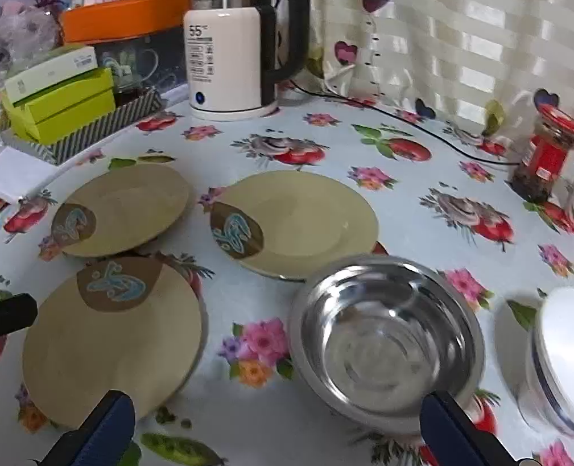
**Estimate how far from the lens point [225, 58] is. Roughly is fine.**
0.45 m.

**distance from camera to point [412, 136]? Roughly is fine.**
0.51 m.

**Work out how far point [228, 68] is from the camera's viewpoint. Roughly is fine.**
0.46 m.

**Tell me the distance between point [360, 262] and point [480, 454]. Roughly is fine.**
0.18 m.

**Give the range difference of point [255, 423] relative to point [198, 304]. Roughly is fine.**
-0.05 m.

